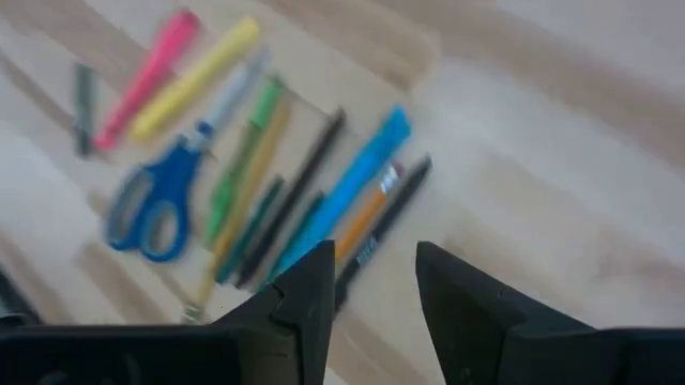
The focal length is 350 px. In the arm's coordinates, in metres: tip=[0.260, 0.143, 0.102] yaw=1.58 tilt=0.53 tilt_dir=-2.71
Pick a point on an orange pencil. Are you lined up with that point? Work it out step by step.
Orange pencil: pixel (389, 183)
Going straight down, the gripper lands at: (403, 246)
Gap right in the image ≈ -0.009 m
Gap up in the image ≈ 0.041 m
Image right, in the arm's axes = (cos(yaw), sin(yaw)) = (cos(1.58), sin(1.58)) = (-0.009, 1.000)
Image up, in the arm's axes = (-sin(yaw), cos(yaw)) = (-1.000, -0.009)
Move = gap right × image right + gap up × image up = -0.009 × (-0.009, 1.000) + 0.041 × (-1.000, -0.009) = (-0.041, -0.009) m
Goal = tip + move = (0.260, 0.143) + (-0.041, -0.009) = (0.219, 0.134) m
Distance to move = √((-0.041)² + (-0.009)²) = 0.042 m
Lined up (within 0.02 m)? 0.042 ≥ 0.02, so no
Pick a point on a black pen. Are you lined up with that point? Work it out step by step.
Black pen: pixel (324, 143)
Going straight down, the gripper lands at: (403, 246)
Gap right in the image ≈ -0.053 m
Gap up in the image ≈ 0.070 m
Image right, in the arm's axes = (cos(yaw), sin(yaw)) = (cos(1.58), sin(1.58)) = (-0.009, 1.000)
Image up, in the arm's axes = (-sin(yaw), cos(yaw)) = (-1.000, -0.009)
Move = gap right × image right + gap up × image up = -0.053 × (-0.009, 1.000) + 0.070 × (-1.000, -0.009) = (-0.070, -0.054) m
Goal = tip + move = (0.260, 0.143) + (-0.070, -0.054) = (0.190, 0.089) m
Distance to move = √((-0.070)² + (-0.054)²) = 0.088 m
Lined up (within 0.02 m)? 0.088 ≥ 0.02, so no
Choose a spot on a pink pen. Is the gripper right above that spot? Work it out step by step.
Pink pen: pixel (177, 33)
Going straight down, the gripper lands at: (403, 246)
Gap right in the image ≈ -0.186 m
Gap up in the image ≈ 0.177 m
Image right, in the arm's axes = (cos(yaw), sin(yaw)) = (cos(1.58), sin(1.58)) = (-0.009, 1.000)
Image up, in the arm's axes = (-sin(yaw), cos(yaw)) = (-1.000, -0.009)
Move = gap right × image right + gap up × image up = -0.186 × (-0.009, 1.000) + 0.177 × (-1.000, -0.009) = (-0.175, -0.188) m
Goal = tip + move = (0.260, 0.143) + (-0.175, -0.188) = (0.085, -0.045) m
Distance to move = √((-0.175)² + (-0.188)²) = 0.257 m
Lined up (within 0.02 m)? 0.257 ≥ 0.02, so no
